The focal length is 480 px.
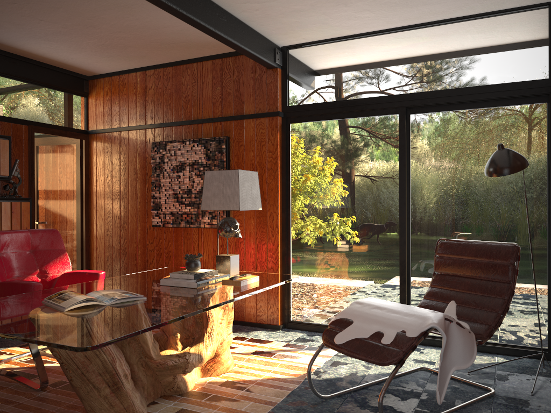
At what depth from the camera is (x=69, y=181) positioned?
5381mm

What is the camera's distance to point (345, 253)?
4116mm

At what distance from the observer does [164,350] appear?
304 cm

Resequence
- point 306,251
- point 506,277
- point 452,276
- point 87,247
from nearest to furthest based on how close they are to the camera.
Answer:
point 506,277 → point 452,276 → point 306,251 → point 87,247

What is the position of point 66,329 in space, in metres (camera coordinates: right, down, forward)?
(-0.83, 0.49, 1.90)

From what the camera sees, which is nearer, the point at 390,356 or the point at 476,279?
the point at 390,356

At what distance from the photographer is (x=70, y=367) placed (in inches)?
87.0

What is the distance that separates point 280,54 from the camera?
14.2ft

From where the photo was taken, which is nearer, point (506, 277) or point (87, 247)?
point (506, 277)

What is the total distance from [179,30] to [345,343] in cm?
285

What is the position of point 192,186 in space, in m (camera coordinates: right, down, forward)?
(-0.80, -0.19, 4.65)

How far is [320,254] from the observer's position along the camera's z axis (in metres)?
4.22

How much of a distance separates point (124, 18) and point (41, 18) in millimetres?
638

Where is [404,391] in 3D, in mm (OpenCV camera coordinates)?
(776, 1116, 2873)

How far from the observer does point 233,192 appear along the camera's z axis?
10.5 ft

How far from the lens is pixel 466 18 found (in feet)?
12.0

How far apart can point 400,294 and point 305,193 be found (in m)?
1.19

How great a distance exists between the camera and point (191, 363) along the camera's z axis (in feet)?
9.09

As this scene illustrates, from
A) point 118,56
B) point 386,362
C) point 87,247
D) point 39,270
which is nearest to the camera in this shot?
point 386,362

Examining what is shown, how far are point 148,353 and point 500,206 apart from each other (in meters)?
2.73

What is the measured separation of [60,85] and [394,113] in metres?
3.46

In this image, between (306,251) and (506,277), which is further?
(306,251)

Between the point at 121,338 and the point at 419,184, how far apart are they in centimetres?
281
